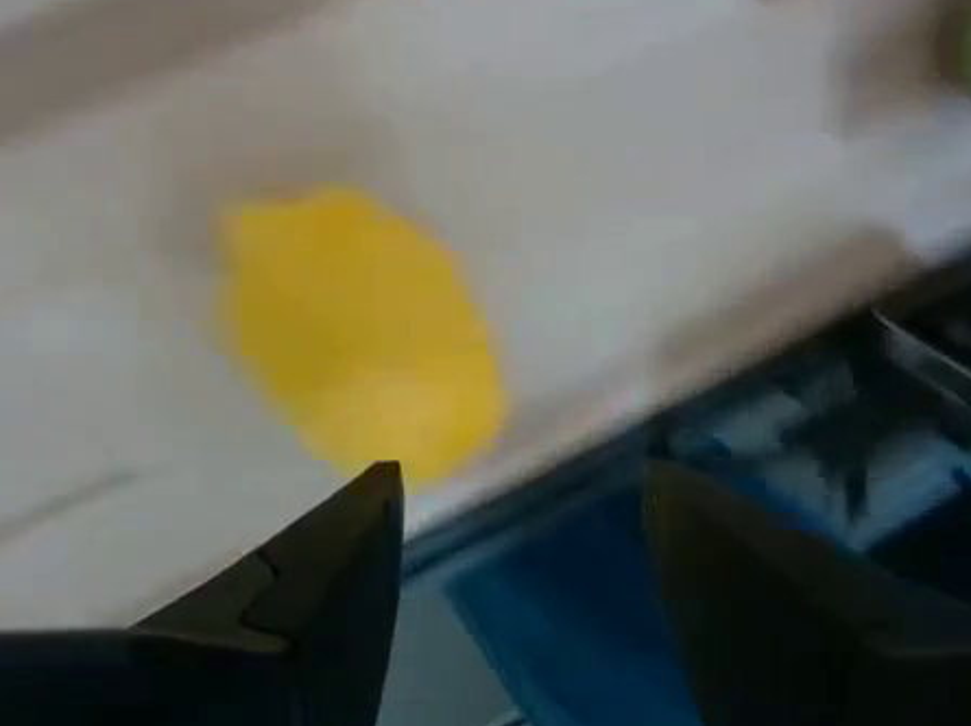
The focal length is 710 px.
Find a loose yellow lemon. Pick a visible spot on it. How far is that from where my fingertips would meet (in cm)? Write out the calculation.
Where the fingertips would meet: at (524, 495), depth ≈ 11.0 cm
Loose yellow lemon: at (358, 330), depth ≈ 11.9 cm
Ahead = object depth - fingertip depth = 11.9 - 11.0 = 0.9 cm
Right of the fingertips ≈ -2.7 cm
Down from the fingertips ≈ -2.6 cm
Distance = √(ahead² + right² + down²) = √(0.9² + (-2.7)² + (-2.6)²) = 3.9 cm
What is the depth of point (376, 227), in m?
0.120
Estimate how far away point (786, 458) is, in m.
0.206
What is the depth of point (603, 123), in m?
0.164
